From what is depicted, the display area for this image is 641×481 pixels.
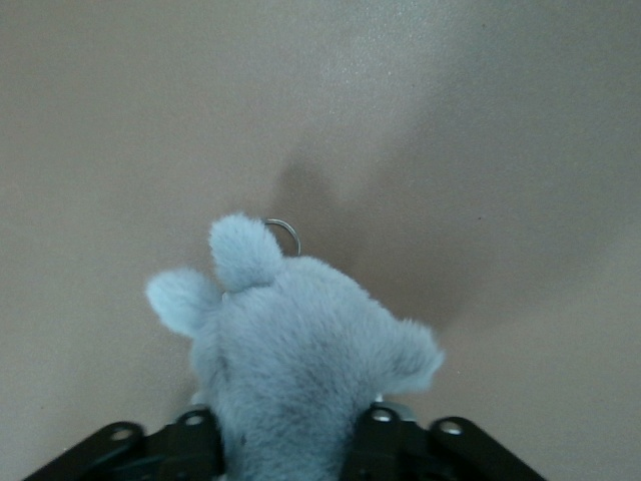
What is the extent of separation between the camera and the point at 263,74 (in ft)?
0.50

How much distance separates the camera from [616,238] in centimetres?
15.6

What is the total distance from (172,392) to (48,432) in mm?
71

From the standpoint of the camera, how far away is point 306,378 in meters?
0.11

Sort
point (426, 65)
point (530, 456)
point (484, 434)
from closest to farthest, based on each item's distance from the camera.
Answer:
point (484, 434)
point (426, 65)
point (530, 456)

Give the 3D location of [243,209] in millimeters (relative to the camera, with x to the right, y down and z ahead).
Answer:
(-33, -13, 162)

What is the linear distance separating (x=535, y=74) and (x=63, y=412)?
259 mm

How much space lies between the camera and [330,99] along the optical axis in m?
0.15

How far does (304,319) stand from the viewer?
0.12 m

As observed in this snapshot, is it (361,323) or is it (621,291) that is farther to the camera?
(621,291)

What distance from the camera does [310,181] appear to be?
0.16 meters

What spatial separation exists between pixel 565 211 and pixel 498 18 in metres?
0.08

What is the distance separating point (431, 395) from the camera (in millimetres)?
171

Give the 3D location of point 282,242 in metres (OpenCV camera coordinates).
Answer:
(-0.017, 0.000, 0.163)

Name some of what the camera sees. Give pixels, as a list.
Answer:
- metal ring (295, 236)

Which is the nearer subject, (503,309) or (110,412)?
(503,309)

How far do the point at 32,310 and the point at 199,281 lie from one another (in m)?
0.10

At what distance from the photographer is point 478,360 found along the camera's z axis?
0.557 ft
